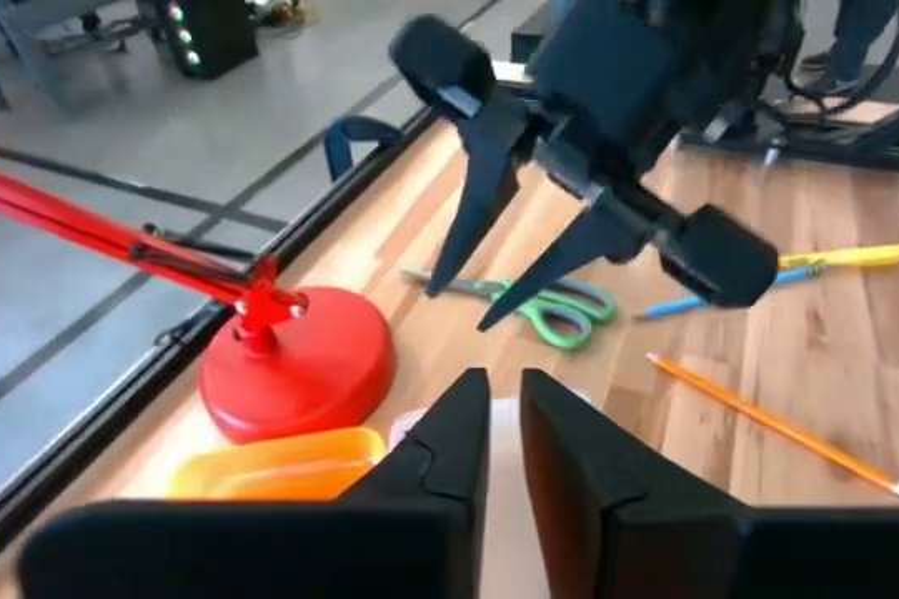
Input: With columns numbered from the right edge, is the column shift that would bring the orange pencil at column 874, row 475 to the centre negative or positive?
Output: positive
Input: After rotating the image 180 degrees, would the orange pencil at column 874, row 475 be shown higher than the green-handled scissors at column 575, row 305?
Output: yes
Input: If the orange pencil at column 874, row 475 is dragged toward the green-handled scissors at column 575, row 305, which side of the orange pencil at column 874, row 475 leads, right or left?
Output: left
